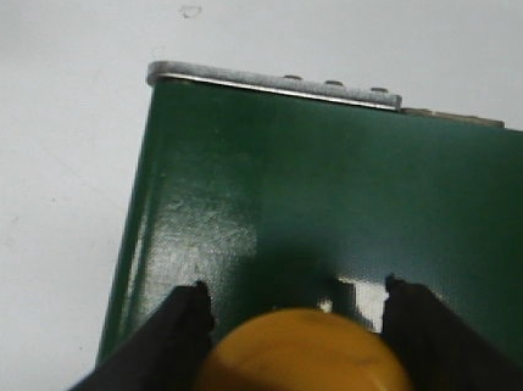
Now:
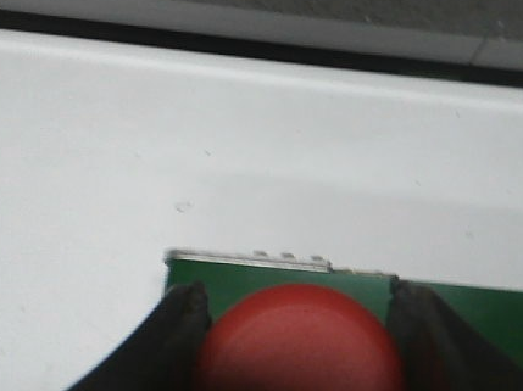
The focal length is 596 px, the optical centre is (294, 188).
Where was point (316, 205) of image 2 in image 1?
[381, 17]
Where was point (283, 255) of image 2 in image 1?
[327, 82]
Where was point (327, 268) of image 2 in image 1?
[394, 105]
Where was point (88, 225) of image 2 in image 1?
[61, 32]
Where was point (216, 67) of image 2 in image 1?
out of view
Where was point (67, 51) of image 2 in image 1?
out of view
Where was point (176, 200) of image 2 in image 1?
[182, 2]
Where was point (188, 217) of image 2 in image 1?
[198, 27]
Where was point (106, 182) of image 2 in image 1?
out of view
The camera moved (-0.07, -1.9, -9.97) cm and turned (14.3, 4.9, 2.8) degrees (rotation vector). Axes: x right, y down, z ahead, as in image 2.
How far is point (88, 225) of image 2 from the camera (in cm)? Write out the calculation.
Same point in image 1: (61, 32)
Lens distortion: small
With the camera's turn undone = (61, 32) rotated by (-14.3, -4.9, -2.8) degrees = (4, 194)
Parallax in x = 4 - 88 = -84 px
Pixels from centre = 4 - 294 = -290 px
Depth = (focal length * move right - pixels from centre * move ahead) / parallax = (596 * (-0.07) - (-290) * (-9.97)) / (-84) = (-41.72 - 2891.3) / (-84) = -2933.02 / (-84) = 34.9 cm
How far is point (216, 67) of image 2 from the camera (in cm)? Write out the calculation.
Same point in image 1: out of view, so can't triangulate
Depth ~ 40.9 cm
